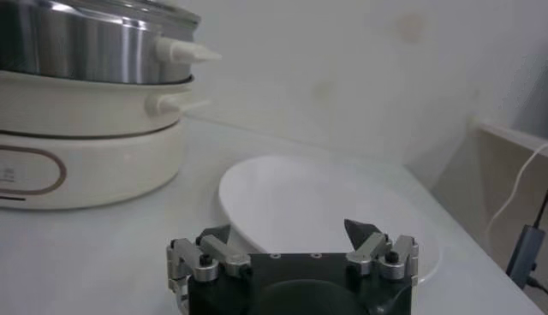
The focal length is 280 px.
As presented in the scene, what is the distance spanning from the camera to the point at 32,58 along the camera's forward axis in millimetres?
242

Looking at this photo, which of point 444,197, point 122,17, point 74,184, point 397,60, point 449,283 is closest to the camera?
point 122,17

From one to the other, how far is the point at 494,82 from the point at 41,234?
89.7 centimetres

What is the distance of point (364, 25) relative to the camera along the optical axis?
65.0cm

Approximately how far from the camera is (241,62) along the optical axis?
69.1 cm

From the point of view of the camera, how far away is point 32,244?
26.8 centimetres

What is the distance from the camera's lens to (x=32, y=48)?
0.239 metres

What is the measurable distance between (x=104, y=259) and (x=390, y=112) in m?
0.667

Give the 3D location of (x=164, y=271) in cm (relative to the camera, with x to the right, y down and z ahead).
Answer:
(-10.8, 10.6, 27.0)

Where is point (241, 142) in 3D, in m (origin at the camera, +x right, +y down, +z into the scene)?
(-0.080, -0.042, 0.648)

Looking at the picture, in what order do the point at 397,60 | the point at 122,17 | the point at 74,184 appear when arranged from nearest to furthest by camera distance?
the point at 122,17 → the point at 74,184 → the point at 397,60

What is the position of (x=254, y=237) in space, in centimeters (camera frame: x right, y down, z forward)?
(-2.5, 8.5, 31.3)

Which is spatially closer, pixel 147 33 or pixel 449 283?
pixel 147 33

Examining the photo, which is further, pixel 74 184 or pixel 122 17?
pixel 74 184

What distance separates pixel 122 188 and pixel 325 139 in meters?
0.517

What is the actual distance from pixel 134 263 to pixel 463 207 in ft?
2.746

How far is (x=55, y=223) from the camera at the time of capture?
11.73 inches

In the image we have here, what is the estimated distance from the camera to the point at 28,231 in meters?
0.282

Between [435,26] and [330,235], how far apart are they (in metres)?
0.570

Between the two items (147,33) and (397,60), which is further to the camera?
(397,60)

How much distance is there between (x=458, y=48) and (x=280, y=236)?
2.073ft

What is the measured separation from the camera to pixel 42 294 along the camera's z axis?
0.227 metres

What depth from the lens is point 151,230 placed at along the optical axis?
31.9 centimetres
